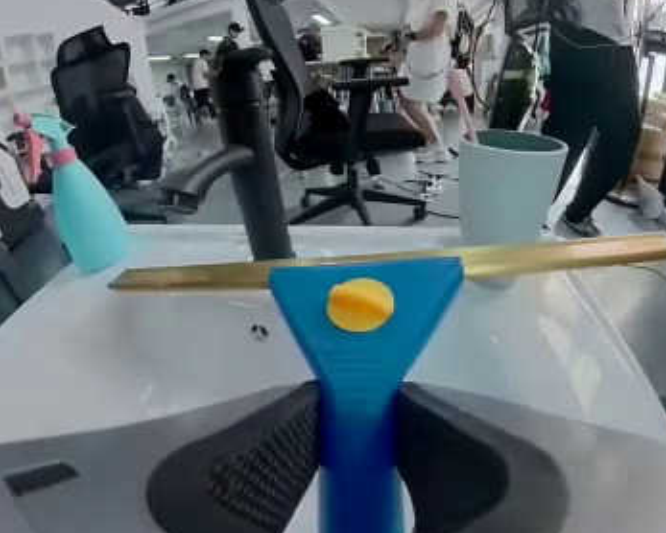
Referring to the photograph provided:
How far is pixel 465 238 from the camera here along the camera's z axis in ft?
0.746

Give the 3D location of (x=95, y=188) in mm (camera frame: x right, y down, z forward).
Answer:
(-290, -87, 295)

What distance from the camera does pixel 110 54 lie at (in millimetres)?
1143

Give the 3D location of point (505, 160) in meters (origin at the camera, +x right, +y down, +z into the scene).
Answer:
(0.110, -0.067, 0.159)

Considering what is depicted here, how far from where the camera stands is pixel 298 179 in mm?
1936

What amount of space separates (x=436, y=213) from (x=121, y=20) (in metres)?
5.424

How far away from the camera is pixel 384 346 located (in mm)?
107

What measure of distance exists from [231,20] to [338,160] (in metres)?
6.176

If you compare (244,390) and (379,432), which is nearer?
(379,432)

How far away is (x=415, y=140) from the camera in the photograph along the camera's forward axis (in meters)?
0.917

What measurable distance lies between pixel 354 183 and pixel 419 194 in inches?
20.25

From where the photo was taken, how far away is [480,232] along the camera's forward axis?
0.675 feet

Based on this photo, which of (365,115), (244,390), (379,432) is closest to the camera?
(379,432)

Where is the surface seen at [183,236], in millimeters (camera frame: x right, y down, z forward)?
(-191, -35, 351)

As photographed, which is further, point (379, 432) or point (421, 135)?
point (421, 135)

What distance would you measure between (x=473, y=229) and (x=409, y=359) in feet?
0.485

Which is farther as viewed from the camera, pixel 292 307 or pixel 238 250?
pixel 238 250

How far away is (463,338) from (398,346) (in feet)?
0.413

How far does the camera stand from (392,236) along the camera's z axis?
303 millimetres

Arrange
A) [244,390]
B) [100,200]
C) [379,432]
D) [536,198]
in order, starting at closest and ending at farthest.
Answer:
[379,432] → [536,198] → [244,390] → [100,200]

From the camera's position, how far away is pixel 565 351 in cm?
17.7

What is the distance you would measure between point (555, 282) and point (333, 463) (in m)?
0.247

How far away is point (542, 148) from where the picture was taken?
0.596 feet
